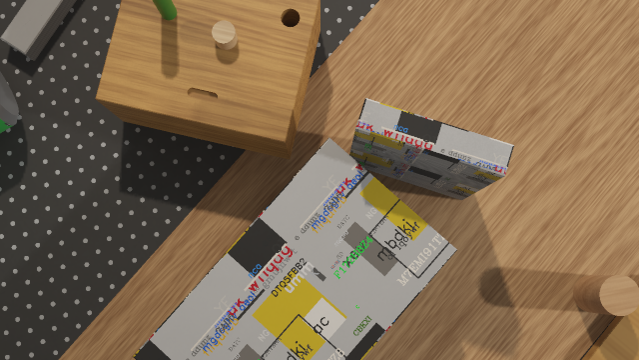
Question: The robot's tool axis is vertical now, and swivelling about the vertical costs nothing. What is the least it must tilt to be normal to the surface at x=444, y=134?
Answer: 0 degrees

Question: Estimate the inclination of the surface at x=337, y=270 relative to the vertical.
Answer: 90 degrees

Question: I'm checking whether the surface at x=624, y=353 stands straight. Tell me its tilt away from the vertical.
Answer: 90 degrees

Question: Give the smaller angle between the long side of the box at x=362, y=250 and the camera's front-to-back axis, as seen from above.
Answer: 43 degrees

